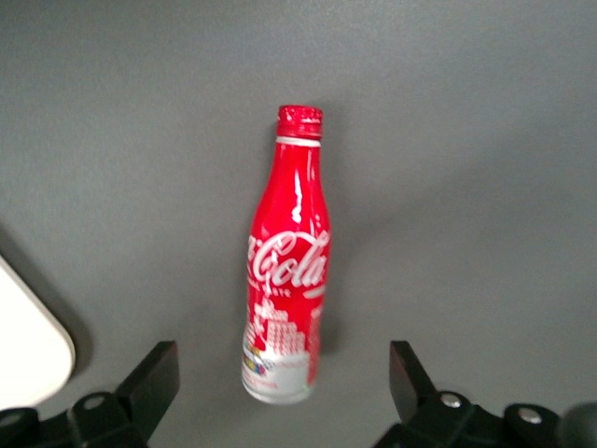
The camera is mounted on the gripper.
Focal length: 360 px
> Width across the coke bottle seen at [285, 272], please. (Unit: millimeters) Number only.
51
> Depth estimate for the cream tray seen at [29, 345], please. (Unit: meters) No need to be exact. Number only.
0.25
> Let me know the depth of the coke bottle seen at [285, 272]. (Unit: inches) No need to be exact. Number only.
8
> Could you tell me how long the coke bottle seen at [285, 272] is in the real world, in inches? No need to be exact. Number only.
7
